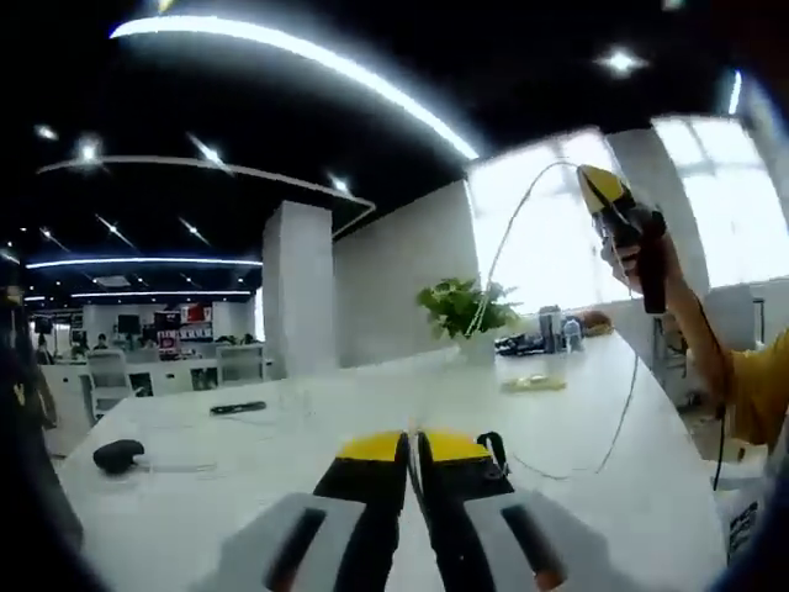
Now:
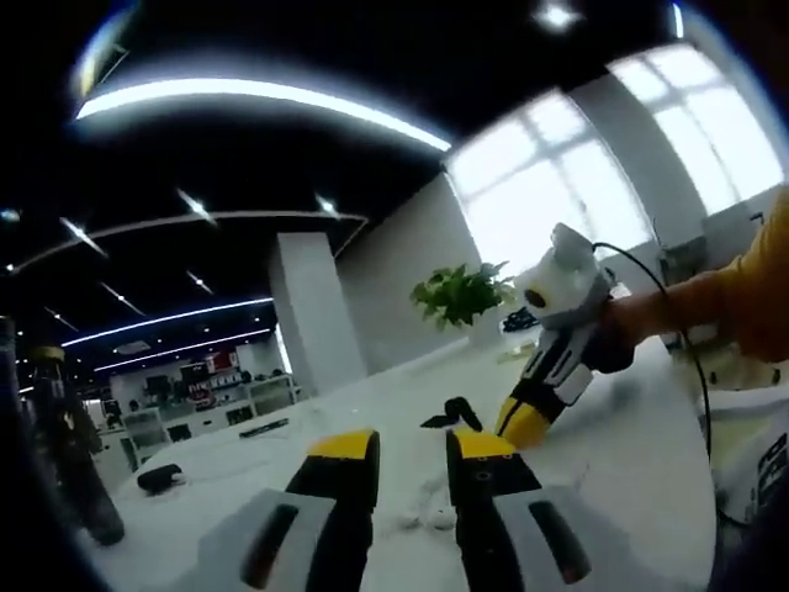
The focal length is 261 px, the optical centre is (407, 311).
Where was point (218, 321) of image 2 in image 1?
[203, 273]
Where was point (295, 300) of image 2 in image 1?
[286, 271]
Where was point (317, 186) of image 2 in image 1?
[335, 163]
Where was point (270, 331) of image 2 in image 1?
[250, 294]
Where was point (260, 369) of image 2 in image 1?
[232, 330]
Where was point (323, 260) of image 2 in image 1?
[322, 238]
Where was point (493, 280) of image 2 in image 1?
[500, 302]
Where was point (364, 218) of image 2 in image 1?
[371, 205]
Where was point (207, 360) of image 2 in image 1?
[182, 310]
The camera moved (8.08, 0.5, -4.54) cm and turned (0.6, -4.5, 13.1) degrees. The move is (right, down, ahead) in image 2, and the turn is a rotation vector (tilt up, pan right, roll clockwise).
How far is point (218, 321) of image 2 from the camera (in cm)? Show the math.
Match in image 1: (203, 273)
Lens distortion: too large to triangulate
Estimated depth ≈ 429.0 cm
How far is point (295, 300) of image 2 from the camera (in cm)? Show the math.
Match in image 1: (286, 271)
Lens distortion: too large to triangulate
Estimated depth ≈ 268.2 cm
